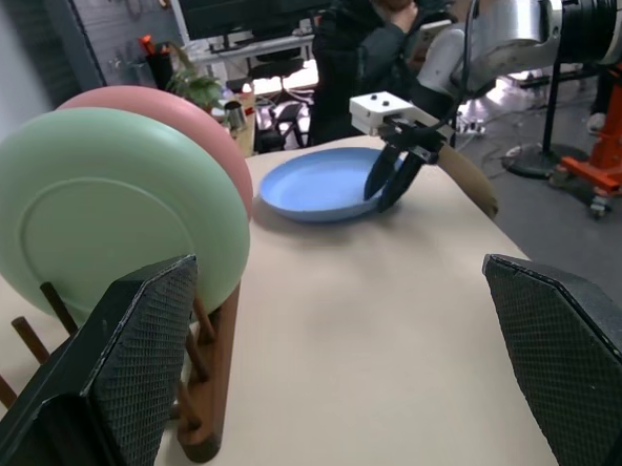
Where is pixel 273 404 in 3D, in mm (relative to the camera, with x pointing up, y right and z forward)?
(-116, -25, 278)

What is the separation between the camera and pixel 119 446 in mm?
61

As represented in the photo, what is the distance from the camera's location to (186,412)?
240mm

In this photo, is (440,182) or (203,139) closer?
(203,139)

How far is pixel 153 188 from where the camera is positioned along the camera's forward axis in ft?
0.822

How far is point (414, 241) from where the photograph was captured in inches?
16.80

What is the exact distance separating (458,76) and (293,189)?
0.251 meters

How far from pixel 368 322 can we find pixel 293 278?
0.312 ft

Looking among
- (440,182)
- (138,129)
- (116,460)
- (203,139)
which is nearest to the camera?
(116,460)

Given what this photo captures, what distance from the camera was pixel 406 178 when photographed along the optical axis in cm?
45.0

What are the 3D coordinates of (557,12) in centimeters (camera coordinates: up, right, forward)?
(19.0, 21.1, 35.5)

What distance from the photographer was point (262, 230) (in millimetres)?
492

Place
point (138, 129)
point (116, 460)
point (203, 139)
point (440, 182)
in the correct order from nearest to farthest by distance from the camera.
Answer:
1. point (116, 460)
2. point (138, 129)
3. point (203, 139)
4. point (440, 182)

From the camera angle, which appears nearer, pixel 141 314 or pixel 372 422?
pixel 141 314

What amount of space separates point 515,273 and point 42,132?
25.8cm

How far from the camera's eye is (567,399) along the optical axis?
2.82 inches

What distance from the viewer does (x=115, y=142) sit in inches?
9.47

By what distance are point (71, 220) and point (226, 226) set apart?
0.096m

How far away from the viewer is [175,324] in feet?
0.283

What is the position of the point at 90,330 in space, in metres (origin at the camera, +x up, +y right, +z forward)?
(-0.016, -0.035, 0.065)

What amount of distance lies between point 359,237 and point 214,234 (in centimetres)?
21.0

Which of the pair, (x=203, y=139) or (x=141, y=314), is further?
(x=203, y=139)

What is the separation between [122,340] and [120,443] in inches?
0.60
